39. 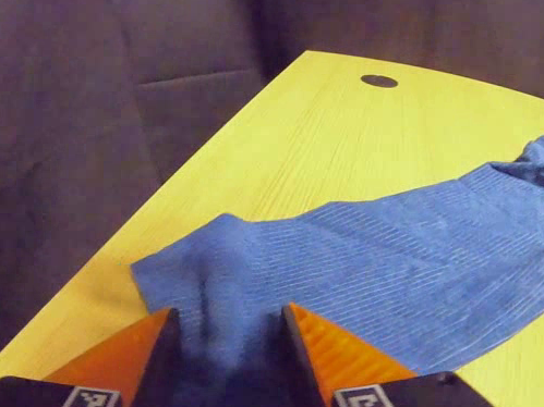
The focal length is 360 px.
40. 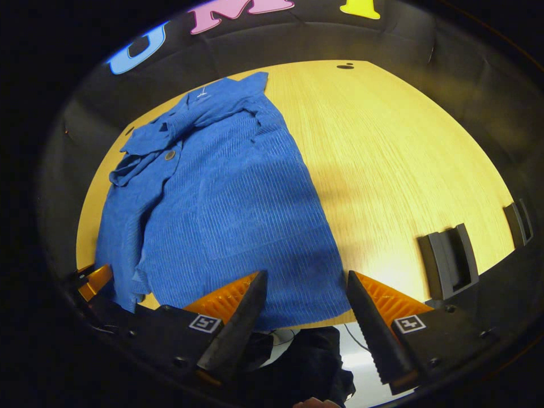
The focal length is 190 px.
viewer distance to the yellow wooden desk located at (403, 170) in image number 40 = 169 millimeters
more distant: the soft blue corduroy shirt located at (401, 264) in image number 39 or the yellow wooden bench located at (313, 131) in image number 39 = The yellow wooden bench
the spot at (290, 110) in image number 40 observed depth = 276 millimeters
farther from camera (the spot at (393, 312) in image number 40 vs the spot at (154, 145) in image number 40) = The spot at (154, 145) in image number 40
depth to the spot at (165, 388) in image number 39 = 105 millimeters
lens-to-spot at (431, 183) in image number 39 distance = 262 millimeters
